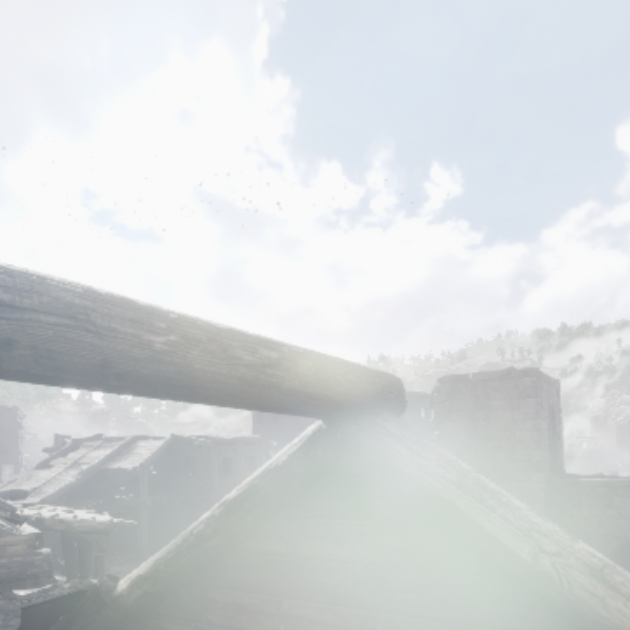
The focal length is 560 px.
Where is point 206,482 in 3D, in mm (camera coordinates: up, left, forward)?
(-8586, 5377, 27467)

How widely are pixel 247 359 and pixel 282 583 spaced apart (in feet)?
6.55

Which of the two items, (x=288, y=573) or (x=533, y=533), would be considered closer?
(x=533, y=533)

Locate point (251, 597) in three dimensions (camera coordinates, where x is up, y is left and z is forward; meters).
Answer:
(-2.22, 0.49, 4.10)

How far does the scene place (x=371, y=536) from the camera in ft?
11.9

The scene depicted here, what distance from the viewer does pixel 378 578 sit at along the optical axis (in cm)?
351

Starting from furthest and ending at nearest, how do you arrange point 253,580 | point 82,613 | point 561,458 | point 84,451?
point 84,451 > point 561,458 > point 82,613 > point 253,580

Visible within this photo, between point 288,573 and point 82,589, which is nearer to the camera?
point 288,573

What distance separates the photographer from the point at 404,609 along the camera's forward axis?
3343 mm

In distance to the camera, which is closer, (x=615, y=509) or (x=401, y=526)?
(x=401, y=526)

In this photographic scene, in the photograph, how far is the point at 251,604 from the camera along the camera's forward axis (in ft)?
13.4

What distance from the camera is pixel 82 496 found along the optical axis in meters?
27.6

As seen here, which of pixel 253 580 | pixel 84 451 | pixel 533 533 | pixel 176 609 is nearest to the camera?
pixel 533 533

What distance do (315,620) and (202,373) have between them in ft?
7.08

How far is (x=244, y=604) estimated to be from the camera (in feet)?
13.5

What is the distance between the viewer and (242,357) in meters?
3.02

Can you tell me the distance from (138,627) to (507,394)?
64.5 ft

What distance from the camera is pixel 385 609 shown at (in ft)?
11.2

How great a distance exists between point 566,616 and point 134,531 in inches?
1164

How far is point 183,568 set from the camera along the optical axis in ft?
14.4

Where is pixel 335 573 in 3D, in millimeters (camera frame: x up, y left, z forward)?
(-1848, -145, 3716)

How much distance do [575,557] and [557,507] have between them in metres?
21.1

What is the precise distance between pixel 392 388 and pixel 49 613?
12.0ft
